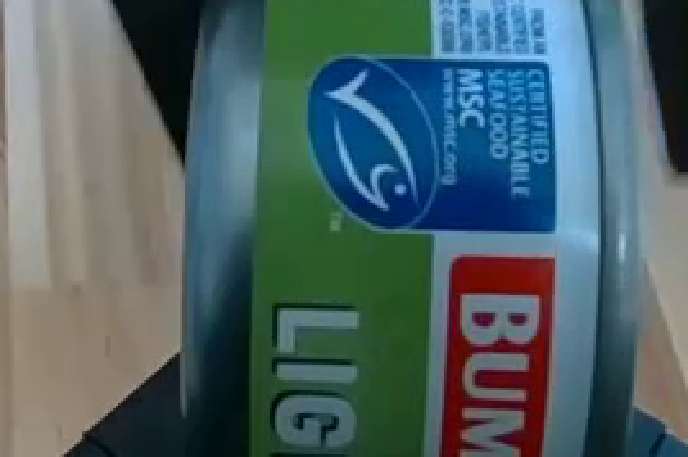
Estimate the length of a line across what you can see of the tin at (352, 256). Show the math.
Real size ≈ 3.4 cm
Edge pixels: (185, 251), (639, 266)
Size in pixels = √((639 - 185)² + (266 - 251)²) = 454 px
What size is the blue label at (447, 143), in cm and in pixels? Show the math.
Real size ≈ 1.8 cm
Edge pixels: (311, 143), (550, 143)
Size in pixels = 550 - 311 = 239 px
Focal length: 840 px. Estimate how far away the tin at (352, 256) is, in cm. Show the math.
Distance from the camera = focal length × real size / size in pixels = 840 × 3.4 / 454 = 6.3 cm
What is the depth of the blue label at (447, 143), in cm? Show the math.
Distance from the camera = focal length × real size / size in pixels = 840 × 1.8 / 239 = 6.3 cm
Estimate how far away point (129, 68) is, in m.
0.234
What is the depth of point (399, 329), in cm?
6.2
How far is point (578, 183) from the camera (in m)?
0.062
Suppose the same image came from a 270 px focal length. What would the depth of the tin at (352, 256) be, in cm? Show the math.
Distance from the camera = focal length × real size / size in pixels = 270 × 3.4 / 454 = 2.0 cm
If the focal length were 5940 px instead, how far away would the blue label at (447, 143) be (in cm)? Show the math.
Distance from the camera = focal length × real size / size in pixels = 5940 × 1.8 / 239 = 44.7 cm
